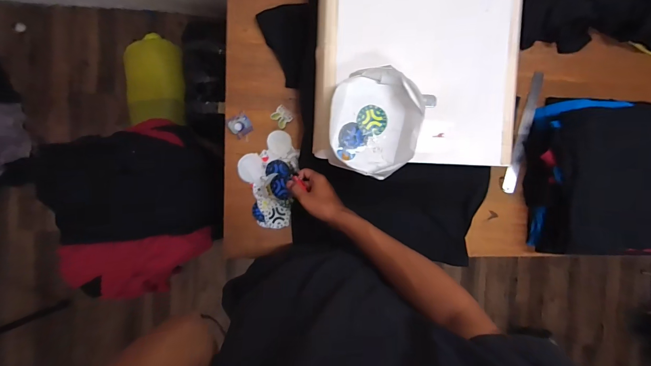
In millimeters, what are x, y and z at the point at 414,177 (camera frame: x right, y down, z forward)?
(214, -12, 735)

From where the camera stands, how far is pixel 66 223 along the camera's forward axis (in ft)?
2.824

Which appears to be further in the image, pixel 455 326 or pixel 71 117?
pixel 71 117

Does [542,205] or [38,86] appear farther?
[38,86]

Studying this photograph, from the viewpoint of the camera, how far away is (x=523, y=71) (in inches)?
31.39

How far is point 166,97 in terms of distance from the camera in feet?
4.196

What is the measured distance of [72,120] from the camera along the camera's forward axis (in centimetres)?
139.3

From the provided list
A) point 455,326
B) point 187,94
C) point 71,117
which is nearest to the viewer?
point 455,326

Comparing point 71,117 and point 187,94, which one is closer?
point 187,94

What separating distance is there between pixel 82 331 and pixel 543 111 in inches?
70.11

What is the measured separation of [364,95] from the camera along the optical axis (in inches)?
22.51

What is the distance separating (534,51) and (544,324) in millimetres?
1587

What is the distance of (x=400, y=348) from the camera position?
324 millimetres

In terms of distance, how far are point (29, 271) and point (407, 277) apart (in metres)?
1.739

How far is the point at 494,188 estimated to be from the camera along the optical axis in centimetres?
80.3

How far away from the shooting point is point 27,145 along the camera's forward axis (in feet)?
4.376

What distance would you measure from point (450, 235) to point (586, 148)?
34.1 centimetres

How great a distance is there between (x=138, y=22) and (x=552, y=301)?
2.653m

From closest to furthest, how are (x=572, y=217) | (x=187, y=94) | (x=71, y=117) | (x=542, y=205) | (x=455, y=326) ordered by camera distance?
1. (x=455, y=326)
2. (x=572, y=217)
3. (x=542, y=205)
4. (x=187, y=94)
5. (x=71, y=117)

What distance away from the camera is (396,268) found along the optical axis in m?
0.462

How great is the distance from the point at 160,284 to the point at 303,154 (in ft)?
2.026

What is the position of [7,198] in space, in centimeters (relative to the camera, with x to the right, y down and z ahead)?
(-136.3, 6.8, 130.4)

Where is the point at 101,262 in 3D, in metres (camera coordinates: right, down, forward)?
(-0.625, 0.223, 0.851)
